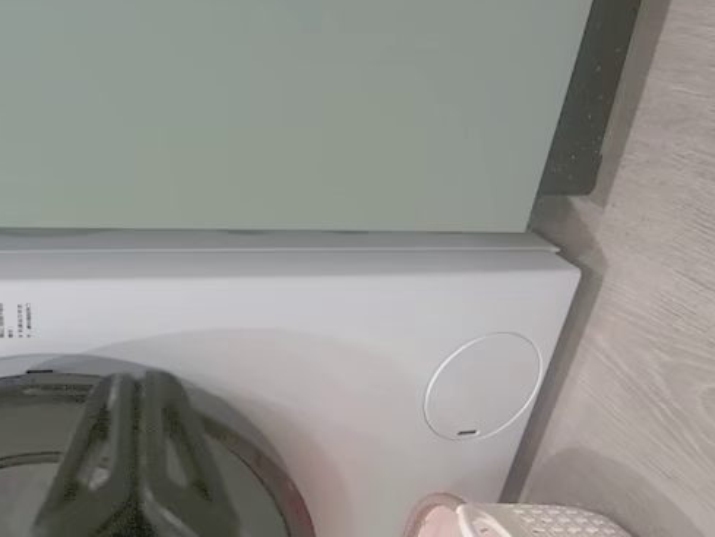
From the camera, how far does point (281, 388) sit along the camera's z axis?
0.625 m

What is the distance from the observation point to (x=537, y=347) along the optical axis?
72.2 cm

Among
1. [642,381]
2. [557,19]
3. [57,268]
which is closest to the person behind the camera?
[57,268]

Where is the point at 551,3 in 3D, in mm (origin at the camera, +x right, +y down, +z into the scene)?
(136, -193, 608)

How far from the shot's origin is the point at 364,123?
58.1cm

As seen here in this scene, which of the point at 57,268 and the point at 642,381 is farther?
the point at 642,381

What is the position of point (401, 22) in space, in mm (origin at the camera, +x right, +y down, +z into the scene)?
(28, -175, 564)

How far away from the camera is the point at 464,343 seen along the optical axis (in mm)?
685

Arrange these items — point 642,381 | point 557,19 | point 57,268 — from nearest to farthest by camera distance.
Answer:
point 57,268 → point 557,19 → point 642,381

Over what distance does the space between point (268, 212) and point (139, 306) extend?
0.125m

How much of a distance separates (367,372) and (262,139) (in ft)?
0.752

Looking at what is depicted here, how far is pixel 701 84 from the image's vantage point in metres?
0.651

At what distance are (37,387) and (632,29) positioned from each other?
0.573m

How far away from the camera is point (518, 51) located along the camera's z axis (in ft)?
2.003

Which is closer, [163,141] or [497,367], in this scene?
[163,141]

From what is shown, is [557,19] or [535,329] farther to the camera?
[535,329]

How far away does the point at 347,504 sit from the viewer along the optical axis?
70.8 cm

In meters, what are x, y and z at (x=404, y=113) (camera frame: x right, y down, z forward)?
(0.032, -0.116, 0.591)

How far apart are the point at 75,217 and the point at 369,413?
0.321 meters

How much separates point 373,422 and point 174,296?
9.18 inches

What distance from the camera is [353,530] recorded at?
2.381ft

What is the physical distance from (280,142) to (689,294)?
0.342 meters

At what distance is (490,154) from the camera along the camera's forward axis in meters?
0.635
